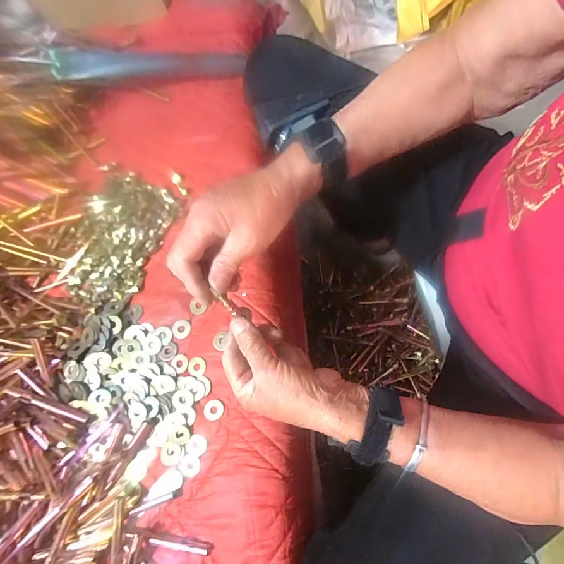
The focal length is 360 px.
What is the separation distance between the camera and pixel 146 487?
0.372m

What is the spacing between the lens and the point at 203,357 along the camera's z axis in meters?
0.413

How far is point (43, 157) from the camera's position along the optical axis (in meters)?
0.569

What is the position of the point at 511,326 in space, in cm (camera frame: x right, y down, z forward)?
(20.2, 4.0, 28.3)

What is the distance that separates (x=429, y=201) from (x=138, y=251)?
59.7cm

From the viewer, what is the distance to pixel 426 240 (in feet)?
2.547

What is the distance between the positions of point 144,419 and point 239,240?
232 mm

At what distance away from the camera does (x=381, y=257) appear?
796mm

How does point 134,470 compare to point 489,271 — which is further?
point 134,470

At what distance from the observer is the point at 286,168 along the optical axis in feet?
1.052

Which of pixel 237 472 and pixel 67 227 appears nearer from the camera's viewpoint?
pixel 237 472

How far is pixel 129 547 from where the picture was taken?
0.346 m

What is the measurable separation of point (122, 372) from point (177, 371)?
0.062 meters

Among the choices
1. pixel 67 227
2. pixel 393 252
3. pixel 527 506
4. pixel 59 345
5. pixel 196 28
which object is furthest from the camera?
pixel 393 252

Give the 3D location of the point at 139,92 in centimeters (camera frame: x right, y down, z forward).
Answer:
(-19.2, -25.8, 59.3)

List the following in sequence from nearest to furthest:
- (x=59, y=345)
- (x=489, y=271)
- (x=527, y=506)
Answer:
(x=527, y=506) → (x=489, y=271) → (x=59, y=345)

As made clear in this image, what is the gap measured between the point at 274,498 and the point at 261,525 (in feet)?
0.089

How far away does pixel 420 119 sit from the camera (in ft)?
1.083

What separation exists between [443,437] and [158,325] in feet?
1.106

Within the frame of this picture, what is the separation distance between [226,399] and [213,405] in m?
0.016

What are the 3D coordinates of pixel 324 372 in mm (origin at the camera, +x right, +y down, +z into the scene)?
(38, 82, 301)

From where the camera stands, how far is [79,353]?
439mm

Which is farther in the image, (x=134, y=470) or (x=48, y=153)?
(x=48, y=153)
